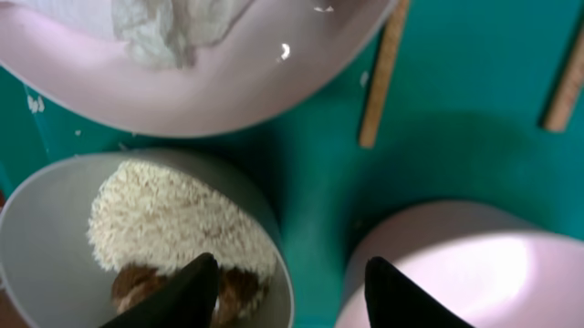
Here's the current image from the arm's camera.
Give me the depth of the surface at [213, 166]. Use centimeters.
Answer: 13.3 cm
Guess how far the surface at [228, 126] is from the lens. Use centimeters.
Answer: 12.0 cm
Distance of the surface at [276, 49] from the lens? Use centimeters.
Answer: 12.6 cm
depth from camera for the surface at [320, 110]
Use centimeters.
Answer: 13.4 cm
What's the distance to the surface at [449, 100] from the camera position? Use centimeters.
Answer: 12.9 cm
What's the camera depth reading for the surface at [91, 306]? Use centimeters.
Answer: 14.2 cm
